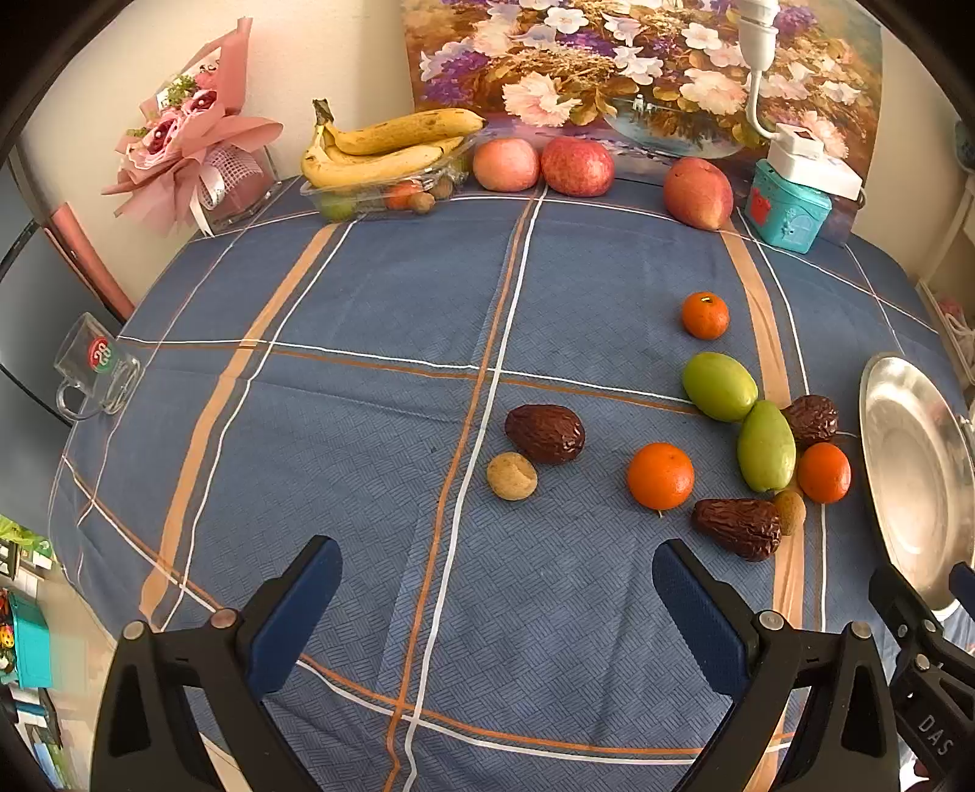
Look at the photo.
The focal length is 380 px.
Input: Which side of the dark brown wrinkled fruit seen at (546,432), left or right in the image, would need padding to protect it from a sideways knock against the small orange fruit seen at (705,312)?
Output: Right.
Input: Is pulling the small orange fruit seen at (705,312) to the right in the photo a way to move it away from the dark brown wrinkled fruit seen at (546,432)?
Output: Yes.
Input: If this image loads line by line from the top down, which of the small orange fruit seen at (705,312) or the small tan round fruit seen at (512,477) appears on screen first?
Output: The small orange fruit.
